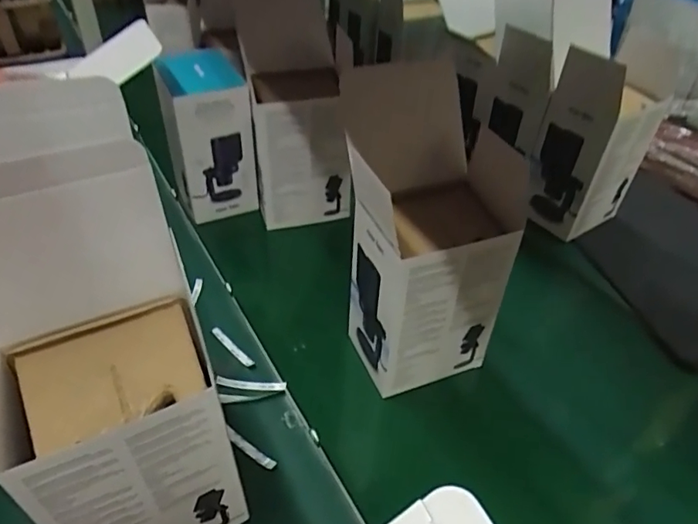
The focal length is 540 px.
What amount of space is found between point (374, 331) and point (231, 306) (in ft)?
0.842

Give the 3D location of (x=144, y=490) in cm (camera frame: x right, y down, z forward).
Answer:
(-16.3, 18.2, 42.7)

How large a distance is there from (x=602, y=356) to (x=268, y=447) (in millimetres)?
502

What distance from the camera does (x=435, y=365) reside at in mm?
676

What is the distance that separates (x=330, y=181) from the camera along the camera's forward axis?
0.896 metres

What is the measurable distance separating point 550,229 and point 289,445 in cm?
59.2

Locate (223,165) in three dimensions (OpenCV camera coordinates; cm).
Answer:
(-20.2, -15.6, 86.3)

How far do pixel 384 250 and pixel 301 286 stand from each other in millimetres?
412

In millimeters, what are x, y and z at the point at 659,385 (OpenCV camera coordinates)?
(431, 171, 745)

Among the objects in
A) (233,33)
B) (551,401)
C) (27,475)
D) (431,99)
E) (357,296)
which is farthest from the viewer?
(233,33)

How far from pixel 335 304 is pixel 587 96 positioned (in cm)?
50.6

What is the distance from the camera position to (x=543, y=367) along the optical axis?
0.828 meters

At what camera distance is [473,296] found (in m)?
0.611

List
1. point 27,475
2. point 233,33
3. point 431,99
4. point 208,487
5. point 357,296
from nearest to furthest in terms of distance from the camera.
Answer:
point 27,475 → point 208,487 → point 431,99 → point 357,296 → point 233,33

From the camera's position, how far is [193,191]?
89.2 cm

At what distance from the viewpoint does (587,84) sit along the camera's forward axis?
29.76 inches

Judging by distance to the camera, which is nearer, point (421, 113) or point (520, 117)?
point (421, 113)

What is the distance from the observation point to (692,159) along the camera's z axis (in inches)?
53.21

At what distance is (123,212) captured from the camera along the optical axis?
42.9 centimetres

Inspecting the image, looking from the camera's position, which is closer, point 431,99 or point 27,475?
point 27,475

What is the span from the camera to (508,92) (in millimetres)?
897

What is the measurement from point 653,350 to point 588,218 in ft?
0.817

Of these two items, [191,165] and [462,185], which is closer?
[462,185]
